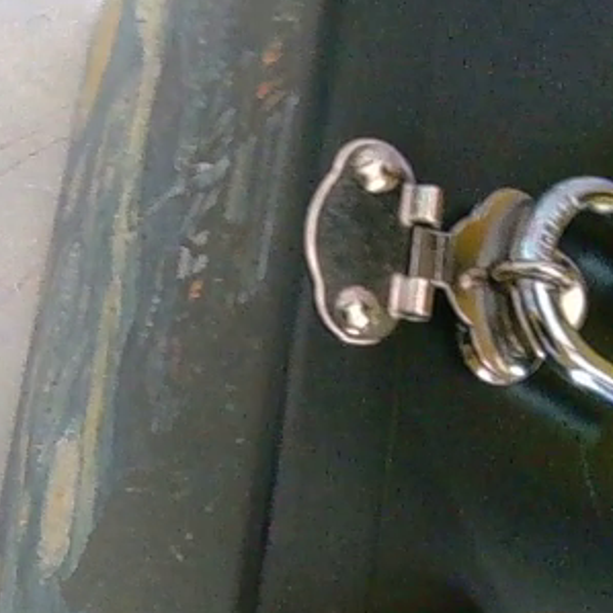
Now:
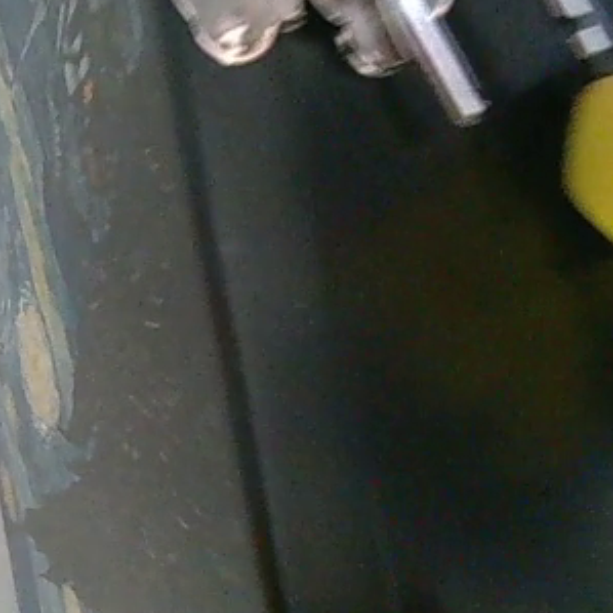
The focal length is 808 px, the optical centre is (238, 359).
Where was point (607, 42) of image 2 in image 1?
moved
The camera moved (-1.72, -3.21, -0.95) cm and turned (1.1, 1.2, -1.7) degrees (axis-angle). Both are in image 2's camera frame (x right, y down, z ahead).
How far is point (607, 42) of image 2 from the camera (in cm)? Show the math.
Same point in image 1: it moved, so can't triangulate
Depth ≈ 10.5 cm
